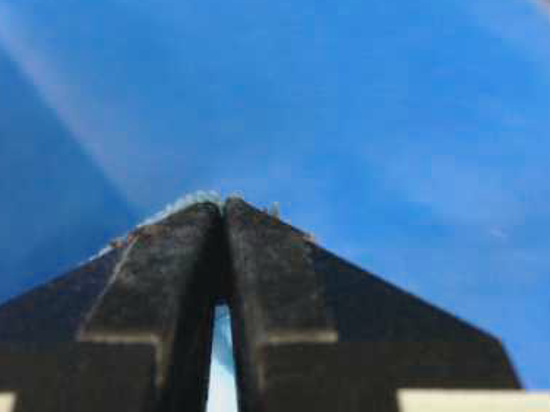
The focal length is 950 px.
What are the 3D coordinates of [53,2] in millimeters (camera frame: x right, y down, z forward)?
(-73, -68, 311)

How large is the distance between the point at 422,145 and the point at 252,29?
0.07m

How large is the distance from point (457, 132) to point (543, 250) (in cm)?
4.9

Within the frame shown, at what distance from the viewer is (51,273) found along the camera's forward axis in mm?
291

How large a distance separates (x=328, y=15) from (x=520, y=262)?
106 millimetres

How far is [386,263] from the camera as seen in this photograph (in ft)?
1.03

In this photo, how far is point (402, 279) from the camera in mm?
313

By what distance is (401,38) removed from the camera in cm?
33.3

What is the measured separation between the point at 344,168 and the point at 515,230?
6.2cm

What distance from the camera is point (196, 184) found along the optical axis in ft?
1.00

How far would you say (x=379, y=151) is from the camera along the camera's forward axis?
322mm

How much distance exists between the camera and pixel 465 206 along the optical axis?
32.3cm

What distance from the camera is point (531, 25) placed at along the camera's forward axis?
344 millimetres

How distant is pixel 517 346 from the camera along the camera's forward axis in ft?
1.03

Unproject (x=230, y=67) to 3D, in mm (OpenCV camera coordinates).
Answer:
(-15, -46, 318)

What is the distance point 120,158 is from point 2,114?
0.04 m

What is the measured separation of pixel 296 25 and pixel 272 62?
16mm

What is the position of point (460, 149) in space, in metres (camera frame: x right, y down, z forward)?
(0.063, -0.019, 0.327)
